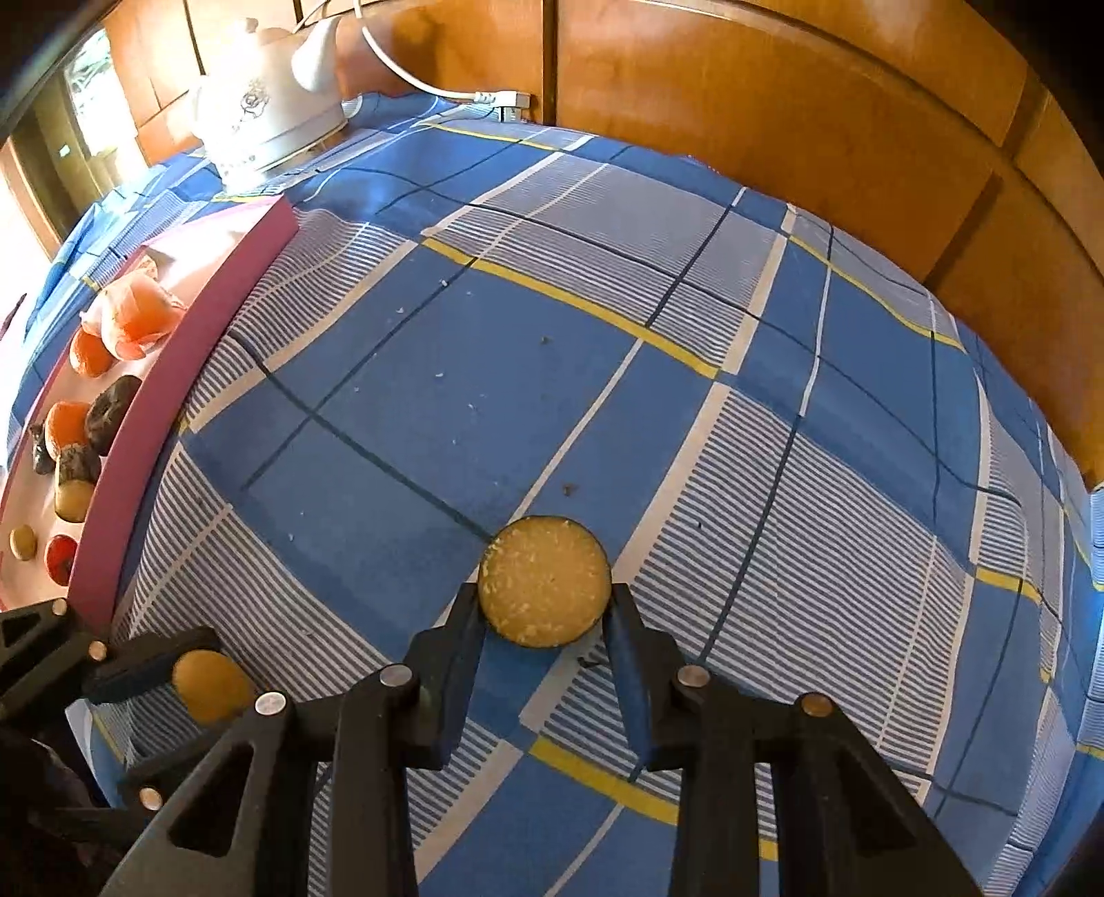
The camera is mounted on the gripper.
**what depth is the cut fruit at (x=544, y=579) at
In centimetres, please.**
About 10.5 centimetres.

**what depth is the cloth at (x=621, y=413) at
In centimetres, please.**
About 15.7 centimetres.

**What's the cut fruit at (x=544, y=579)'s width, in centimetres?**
About 3.5 centimetres.

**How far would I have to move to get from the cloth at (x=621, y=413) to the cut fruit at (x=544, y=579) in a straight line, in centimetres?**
About 7.8 centimetres.

